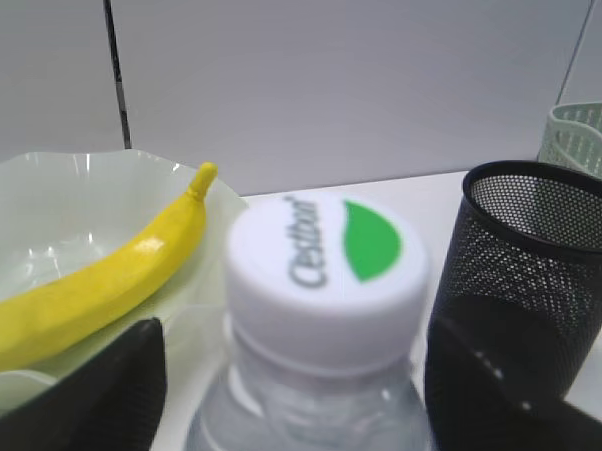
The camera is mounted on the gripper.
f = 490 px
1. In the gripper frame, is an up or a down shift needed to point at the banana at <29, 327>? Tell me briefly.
You'd move down.
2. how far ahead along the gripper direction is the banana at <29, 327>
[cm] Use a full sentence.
The forward offset of the banana at <29, 327> from the gripper's fingertips along the gripper's pointing direction is 9.2 cm.
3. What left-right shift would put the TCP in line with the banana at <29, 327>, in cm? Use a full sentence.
The horizontal offset in the image from the tool tip to the banana at <29, 327> is 11.7 cm left.
